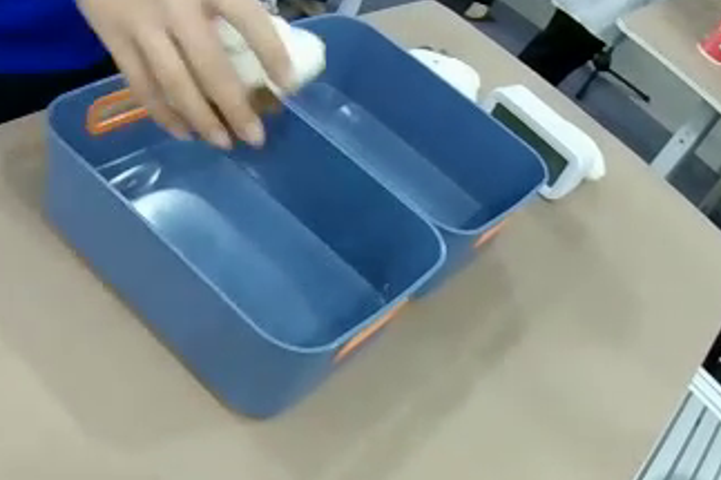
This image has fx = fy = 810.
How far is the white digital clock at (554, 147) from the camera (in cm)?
92.7
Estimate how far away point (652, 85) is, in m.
3.357
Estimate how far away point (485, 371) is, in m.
0.676
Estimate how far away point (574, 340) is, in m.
0.742
